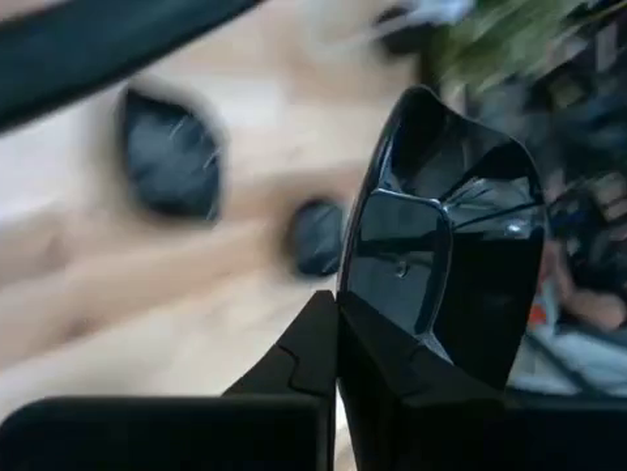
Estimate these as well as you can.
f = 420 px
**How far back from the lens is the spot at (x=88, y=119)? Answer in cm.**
about 26.3 centimetres

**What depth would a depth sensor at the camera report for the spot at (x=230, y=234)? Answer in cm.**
about 35.6 centimetres

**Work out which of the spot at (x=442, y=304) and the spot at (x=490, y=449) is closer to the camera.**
the spot at (x=490, y=449)

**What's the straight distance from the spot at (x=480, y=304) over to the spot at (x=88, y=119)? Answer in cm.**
about 25.2 centimetres

